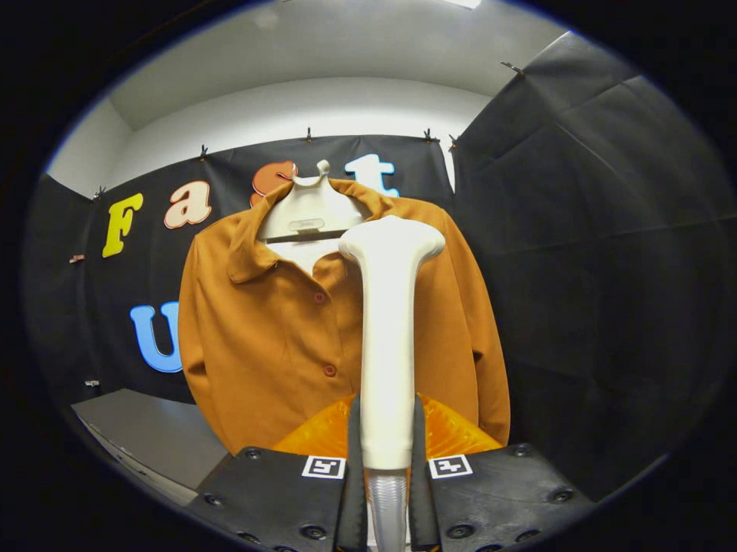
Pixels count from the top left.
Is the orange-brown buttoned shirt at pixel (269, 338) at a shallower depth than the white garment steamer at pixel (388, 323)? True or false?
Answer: False
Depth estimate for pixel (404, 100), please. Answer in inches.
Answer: Pixel (404, 100) sits about 43.3 inches away.
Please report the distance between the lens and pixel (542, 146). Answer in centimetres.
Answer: Somewhere near 48.5 centimetres.
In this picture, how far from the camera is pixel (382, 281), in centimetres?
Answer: Its depth is about 14.9 centimetres.
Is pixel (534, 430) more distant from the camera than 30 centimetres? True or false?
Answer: True
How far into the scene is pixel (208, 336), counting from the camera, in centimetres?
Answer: Maybe 27.1 centimetres.
